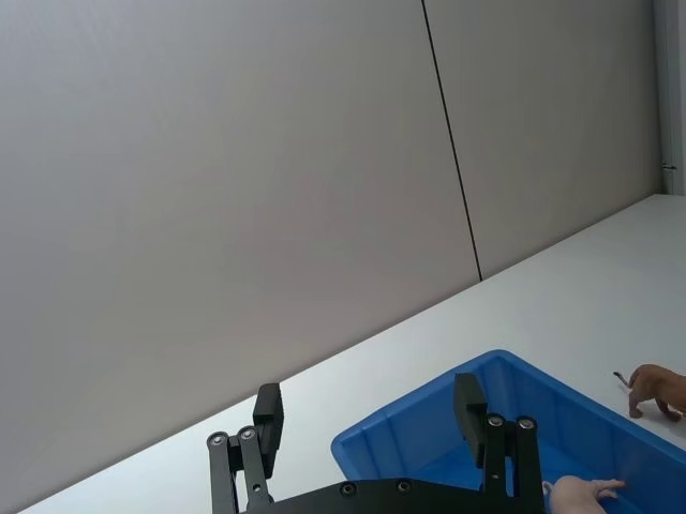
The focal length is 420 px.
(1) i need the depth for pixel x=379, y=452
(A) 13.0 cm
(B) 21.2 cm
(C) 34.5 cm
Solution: (C) 34.5 cm
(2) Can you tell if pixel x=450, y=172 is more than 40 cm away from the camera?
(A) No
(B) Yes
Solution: (B) Yes
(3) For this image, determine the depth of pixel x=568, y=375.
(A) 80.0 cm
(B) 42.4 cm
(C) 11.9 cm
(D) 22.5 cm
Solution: (B) 42.4 cm
